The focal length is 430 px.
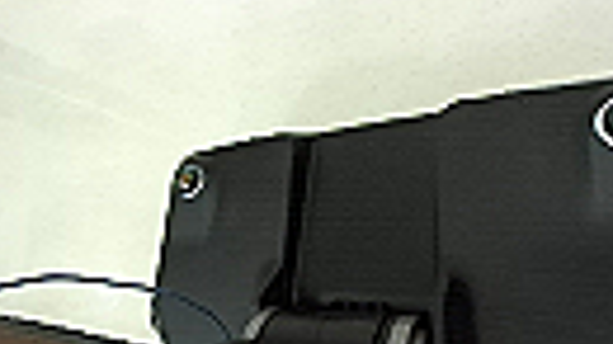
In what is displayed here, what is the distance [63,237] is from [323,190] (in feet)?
3.26

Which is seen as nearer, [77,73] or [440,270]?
[440,270]

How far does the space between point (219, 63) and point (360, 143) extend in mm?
626

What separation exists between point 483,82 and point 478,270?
1.472 feet

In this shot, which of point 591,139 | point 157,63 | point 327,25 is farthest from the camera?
point 157,63

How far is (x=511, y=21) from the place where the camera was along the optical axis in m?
0.76

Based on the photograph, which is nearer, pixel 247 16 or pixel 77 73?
pixel 247 16

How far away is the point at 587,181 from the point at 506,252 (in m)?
0.10

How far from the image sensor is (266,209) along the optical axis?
569 millimetres

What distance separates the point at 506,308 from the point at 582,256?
0.268 ft

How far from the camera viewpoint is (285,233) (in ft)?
1.78

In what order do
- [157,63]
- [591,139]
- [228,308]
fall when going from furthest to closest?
[157,63] > [228,308] > [591,139]

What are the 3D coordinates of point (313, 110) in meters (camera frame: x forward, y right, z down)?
(0.906, 0.015, -0.129)

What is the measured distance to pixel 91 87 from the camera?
4.276 ft

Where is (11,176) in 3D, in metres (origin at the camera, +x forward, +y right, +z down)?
(1.417, -0.990, 0.016)

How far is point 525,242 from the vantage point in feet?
1.34

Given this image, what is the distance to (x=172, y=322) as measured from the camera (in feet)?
1.96

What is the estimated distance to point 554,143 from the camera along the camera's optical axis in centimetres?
42.2

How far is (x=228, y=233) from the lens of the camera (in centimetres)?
58.9

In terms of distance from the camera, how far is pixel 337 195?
56.4cm

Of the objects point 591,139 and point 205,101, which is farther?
point 205,101

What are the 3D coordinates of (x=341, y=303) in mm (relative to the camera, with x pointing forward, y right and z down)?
(498, 42, 156)

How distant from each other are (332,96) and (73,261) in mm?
874
